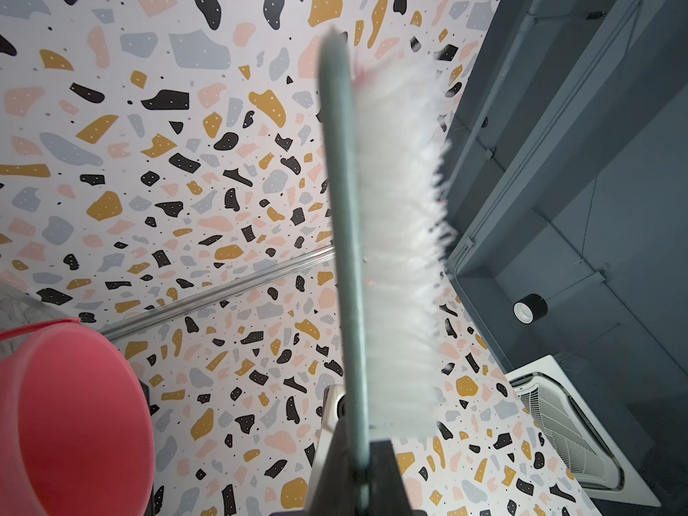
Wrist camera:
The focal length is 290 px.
For this photo, is the surface at (595,41) or the surface at (302,251) closer to the camera? Looking at the surface at (595,41) and the surface at (302,251), the camera sits closer to the surface at (302,251).
The surface at (234,469): more than 900 millimetres from the lens or not? No
depth from camera for the surface at (437,488)
Give it in mm. Roughly is fine. The distance from the camera to the surface at (437,488) is 653 millimetres.
Find the depth of the surface at (39,191). Give it in mm. Roughly is fine. The surface at (39,191) appears at a camera distance of 450 millimetres.
How much distance separates the camera from the surface at (87,428)? Give it in mm. Roughly is fine. Seen from the camera, the surface at (87,428) lies at a depth of 342 millimetres.
Estimate the true distance between the surface at (595,41) and the surface at (302,251). Give it in mm. Roughly is fine. The straight-line distance between the surface at (595,41) and the surface at (302,251) is 2169 millimetres.
How far back from the lens is the surface at (29,408)? Give it in mm. Roughly is fine. Measured from the camera, the surface at (29,408) is 323 millimetres away.
what's the real distance the surface at (29,408) to the surface at (39,191)
Give it in mm. Roughly is fine. The distance from the surface at (29,408) to the surface at (39,191) is 290 millimetres.
